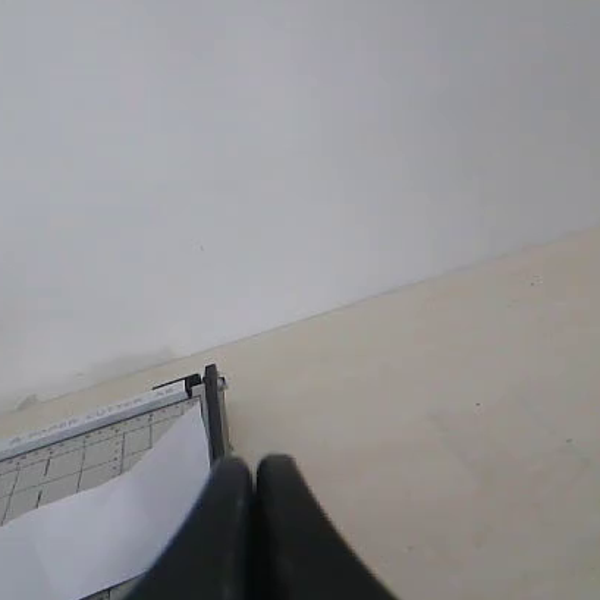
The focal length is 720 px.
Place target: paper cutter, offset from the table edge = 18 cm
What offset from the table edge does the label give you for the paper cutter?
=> 18 cm
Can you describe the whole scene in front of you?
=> A pale, beige surface stretches out in front of a plain, light-coloured wall. On the left is a paper cutter with a grid of dark lines, and a white sheet lies on it. Two dark gripper fingers reach in from the bottom edge.
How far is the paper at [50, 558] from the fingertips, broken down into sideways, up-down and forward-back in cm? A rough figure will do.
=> left: 12; down: 21; forward: 25
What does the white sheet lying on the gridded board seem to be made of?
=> Paper
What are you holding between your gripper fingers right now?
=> Nothing that can be seen
